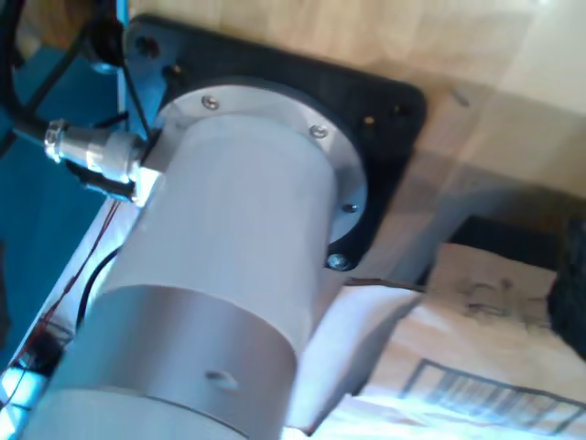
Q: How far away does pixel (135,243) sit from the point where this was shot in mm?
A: 226
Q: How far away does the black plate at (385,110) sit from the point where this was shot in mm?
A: 264
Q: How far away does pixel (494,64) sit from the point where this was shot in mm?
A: 242
